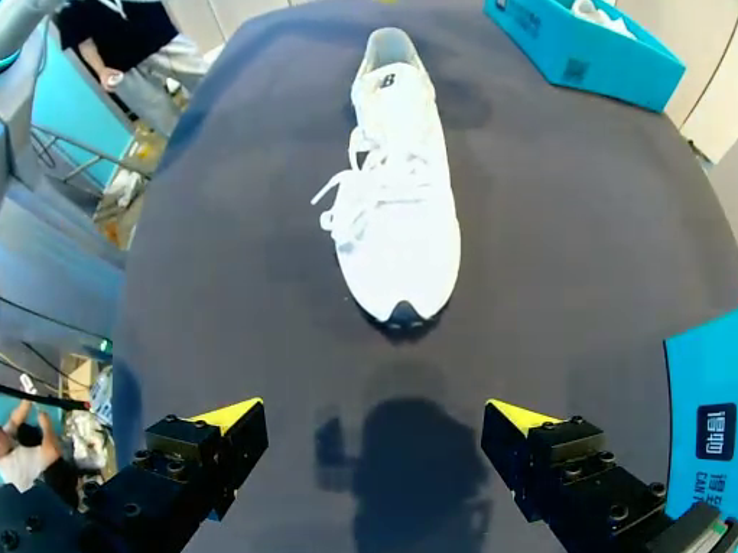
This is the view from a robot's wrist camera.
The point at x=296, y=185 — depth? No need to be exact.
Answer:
about 319mm
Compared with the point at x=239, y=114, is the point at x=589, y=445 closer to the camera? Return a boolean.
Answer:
true
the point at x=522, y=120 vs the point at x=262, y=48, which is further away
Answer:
the point at x=262, y=48
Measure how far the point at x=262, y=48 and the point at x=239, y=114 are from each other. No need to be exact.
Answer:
about 268mm
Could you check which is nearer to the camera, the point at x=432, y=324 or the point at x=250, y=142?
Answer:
the point at x=432, y=324
